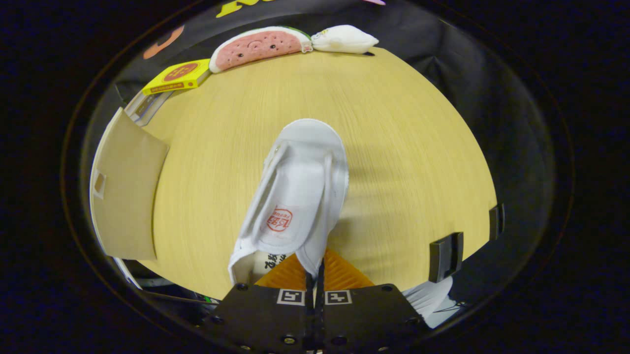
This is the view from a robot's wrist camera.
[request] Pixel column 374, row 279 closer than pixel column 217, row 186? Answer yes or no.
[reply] Yes.
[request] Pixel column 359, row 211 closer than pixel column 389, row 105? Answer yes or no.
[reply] Yes.
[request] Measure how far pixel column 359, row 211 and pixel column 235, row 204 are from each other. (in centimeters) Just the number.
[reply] 15.2
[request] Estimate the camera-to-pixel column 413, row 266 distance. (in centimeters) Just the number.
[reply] 15.0
